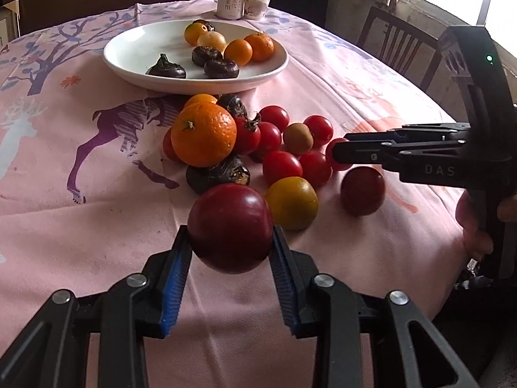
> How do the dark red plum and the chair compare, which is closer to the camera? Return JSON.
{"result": "dark red plum"}
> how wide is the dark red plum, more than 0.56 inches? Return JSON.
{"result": true}
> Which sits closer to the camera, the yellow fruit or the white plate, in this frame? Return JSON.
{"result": "yellow fruit"}
